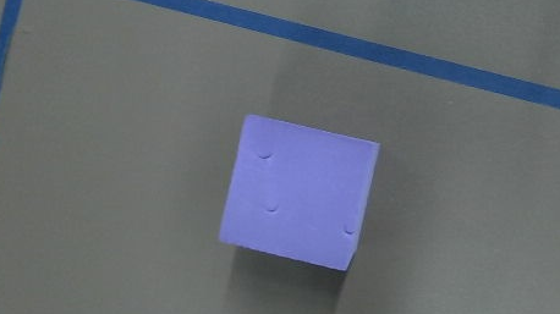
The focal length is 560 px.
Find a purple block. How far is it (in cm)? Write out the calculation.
Location: (301, 177)
Edges: (232, 177), (364, 207)
Apparent size = sqrt((364 - 232)**2 + (207 - 177)**2) = 135 px
True size ~ 6.5 cm
Depth = focal length * true size / apparent size = 560 * 6.5 / 135 = 27.0 cm
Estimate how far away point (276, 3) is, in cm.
35.0
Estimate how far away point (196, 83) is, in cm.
35.3
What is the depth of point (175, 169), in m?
0.35
